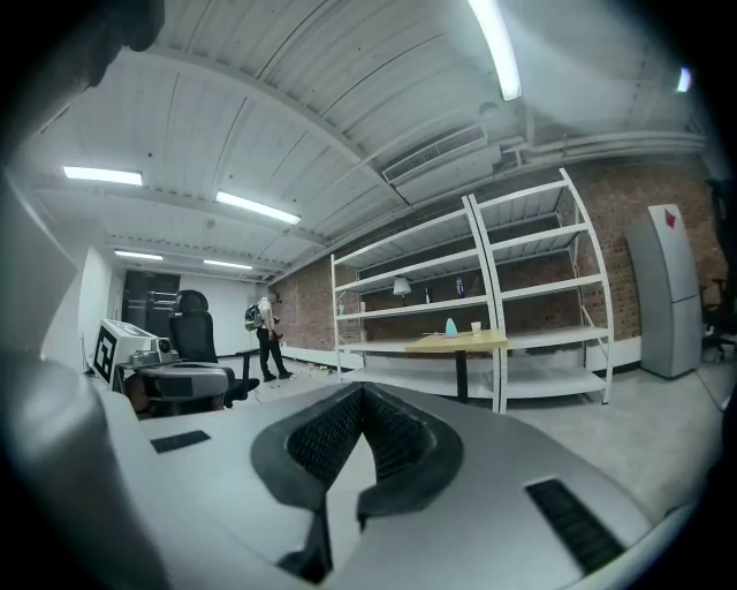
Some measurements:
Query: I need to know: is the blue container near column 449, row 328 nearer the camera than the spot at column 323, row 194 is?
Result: yes
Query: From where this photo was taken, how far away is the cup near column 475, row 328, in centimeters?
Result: 110 centimeters
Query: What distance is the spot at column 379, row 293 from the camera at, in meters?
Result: 2.79 meters
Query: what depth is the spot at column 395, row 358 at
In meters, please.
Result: 2.49 meters
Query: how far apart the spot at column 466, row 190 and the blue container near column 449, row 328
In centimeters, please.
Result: 196 centimeters
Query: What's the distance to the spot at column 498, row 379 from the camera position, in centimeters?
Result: 115 centimeters
